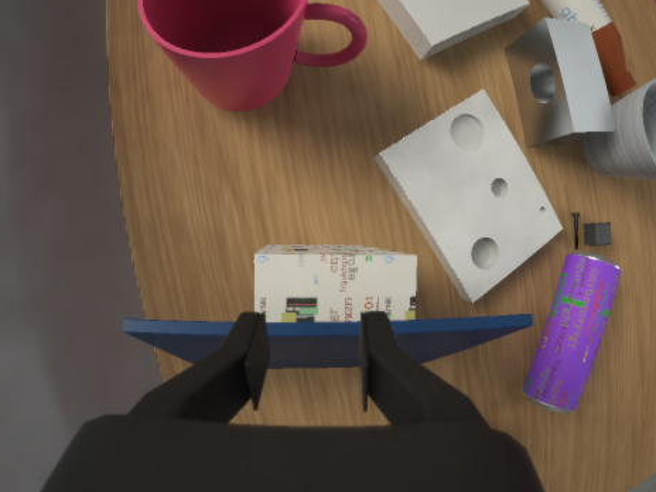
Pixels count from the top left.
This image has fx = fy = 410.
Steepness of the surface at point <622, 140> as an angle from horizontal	82 deg
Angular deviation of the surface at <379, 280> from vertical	90 deg
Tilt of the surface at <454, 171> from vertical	90 deg
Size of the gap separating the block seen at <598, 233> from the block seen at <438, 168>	4.0 cm
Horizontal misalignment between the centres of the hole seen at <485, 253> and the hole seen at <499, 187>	5.3 cm
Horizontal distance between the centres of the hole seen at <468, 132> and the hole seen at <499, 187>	4.9 cm
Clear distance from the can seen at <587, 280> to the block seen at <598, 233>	1.3 cm
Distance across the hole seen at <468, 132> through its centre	3.1 cm
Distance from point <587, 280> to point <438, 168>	15.2 cm
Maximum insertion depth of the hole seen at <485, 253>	1.5 cm
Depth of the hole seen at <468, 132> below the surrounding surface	0.5 cm
